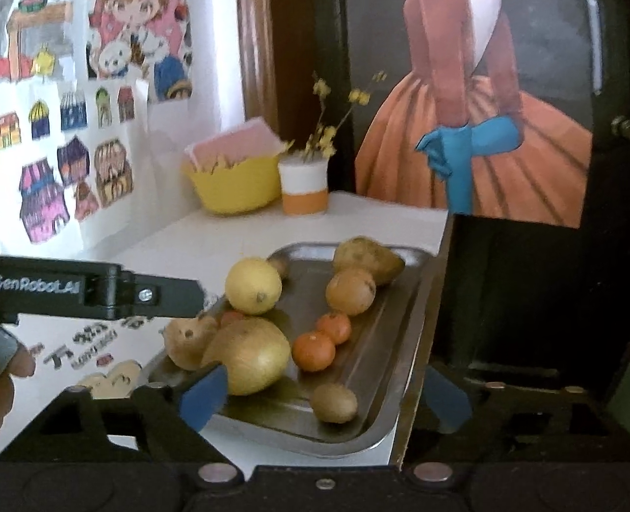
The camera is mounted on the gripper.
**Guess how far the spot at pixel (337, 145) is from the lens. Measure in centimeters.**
93.6

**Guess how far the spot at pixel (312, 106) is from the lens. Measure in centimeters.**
88.2

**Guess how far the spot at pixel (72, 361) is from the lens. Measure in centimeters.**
30.2

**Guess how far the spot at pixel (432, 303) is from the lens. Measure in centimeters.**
33.2

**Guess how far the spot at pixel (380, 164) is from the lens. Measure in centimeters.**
91.1

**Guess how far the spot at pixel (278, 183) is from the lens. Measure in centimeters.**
66.7

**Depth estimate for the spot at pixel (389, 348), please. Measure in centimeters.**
29.0

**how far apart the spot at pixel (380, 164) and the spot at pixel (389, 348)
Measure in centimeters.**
70.3

